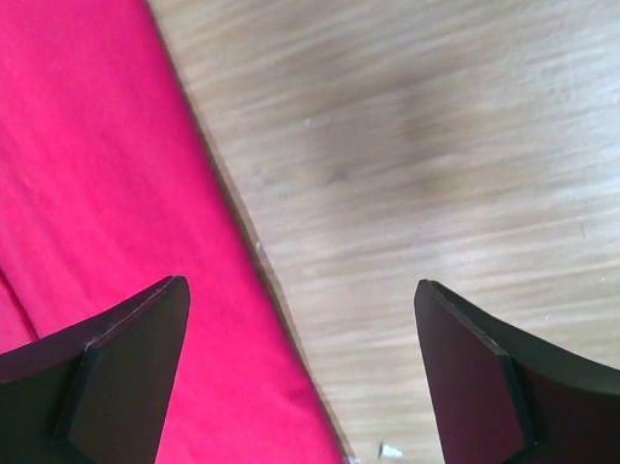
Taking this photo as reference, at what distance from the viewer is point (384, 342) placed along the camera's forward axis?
0.706ft

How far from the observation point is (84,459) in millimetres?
83

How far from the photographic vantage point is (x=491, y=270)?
188 mm

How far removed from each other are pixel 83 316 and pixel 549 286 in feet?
0.759

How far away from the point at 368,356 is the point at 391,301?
3.3 centimetres

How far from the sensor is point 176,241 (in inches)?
8.60

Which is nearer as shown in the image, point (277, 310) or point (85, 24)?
point (85, 24)

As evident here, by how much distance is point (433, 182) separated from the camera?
0.181 meters

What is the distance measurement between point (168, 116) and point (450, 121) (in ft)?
0.370

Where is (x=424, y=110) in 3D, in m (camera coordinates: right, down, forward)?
(0.041, -0.044, 0.172)

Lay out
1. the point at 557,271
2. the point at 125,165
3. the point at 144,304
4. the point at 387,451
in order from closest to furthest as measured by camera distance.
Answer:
the point at 144,304
the point at 557,271
the point at 125,165
the point at 387,451

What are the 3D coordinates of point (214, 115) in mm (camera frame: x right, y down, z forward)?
(-39, -48, 194)

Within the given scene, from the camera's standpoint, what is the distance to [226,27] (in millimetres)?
179

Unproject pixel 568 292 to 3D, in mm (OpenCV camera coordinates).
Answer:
(100, 24, 184)

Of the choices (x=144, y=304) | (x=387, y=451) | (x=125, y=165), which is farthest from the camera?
(x=387, y=451)

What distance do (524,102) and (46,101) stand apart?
7.74 inches

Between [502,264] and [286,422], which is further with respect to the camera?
[286,422]

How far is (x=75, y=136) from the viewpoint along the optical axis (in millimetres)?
211

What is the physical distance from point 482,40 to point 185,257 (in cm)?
15.2

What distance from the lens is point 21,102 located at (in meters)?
0.213

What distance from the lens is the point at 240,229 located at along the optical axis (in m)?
0.212

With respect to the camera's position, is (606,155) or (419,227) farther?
(419,227)

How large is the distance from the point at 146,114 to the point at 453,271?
14.3cm
